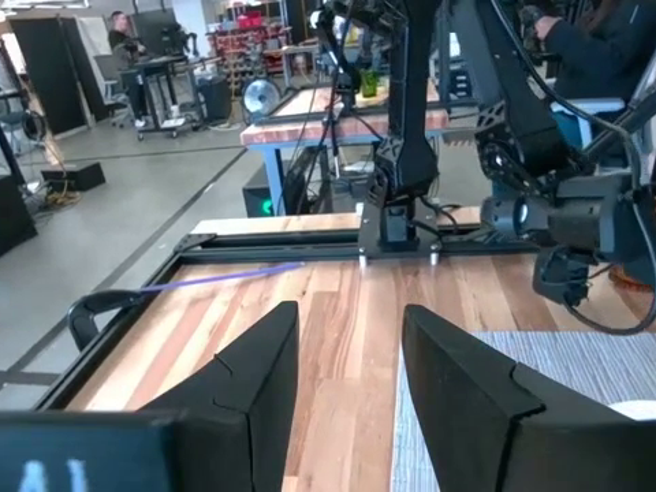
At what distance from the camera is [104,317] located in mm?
655

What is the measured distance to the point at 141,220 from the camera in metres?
3.91

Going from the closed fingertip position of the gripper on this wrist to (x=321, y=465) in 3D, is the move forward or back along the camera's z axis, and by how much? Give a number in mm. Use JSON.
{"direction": "forward", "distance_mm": 293}

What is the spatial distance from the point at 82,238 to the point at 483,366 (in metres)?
4.21

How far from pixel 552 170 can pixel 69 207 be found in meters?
5.08

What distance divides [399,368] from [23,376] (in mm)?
2320

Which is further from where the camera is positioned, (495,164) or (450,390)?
(495,164)

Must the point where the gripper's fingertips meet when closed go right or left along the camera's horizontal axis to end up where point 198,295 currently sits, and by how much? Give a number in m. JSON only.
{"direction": "left", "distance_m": 0.214}

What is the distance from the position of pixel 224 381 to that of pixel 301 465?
0.39 m

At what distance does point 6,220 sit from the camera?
358.2 centimetres

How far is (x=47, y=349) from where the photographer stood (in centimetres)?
232.2

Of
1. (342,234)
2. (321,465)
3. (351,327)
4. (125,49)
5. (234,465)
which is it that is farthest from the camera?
(125,49)

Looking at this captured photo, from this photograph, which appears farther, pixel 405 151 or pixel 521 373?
pixel 405 151

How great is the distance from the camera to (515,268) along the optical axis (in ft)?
2.18

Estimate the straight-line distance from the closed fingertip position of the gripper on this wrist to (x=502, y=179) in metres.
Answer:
0.39

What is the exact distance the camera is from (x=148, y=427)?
0.110ft

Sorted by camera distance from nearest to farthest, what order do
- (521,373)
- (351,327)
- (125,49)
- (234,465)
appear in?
1. (234,465)
2. (521,373)
3. (351,327)
4. (125,49)

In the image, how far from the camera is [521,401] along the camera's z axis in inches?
2.46

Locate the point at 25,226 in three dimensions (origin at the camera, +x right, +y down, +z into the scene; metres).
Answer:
(-2.606, -0.170, 3.724)

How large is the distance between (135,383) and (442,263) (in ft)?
1.55

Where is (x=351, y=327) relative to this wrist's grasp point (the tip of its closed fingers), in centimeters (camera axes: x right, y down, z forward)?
(2.3, 8.7, 47.4)

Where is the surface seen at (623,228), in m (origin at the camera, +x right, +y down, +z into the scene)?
(0.253, -0.015, 0.381)

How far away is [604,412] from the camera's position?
0.06 metres

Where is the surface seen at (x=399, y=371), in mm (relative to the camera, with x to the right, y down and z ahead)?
(81, 142, 501)

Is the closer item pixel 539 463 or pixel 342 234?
pixel 539 463

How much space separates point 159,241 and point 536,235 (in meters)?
3.39

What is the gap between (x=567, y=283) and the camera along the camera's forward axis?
0.49 m
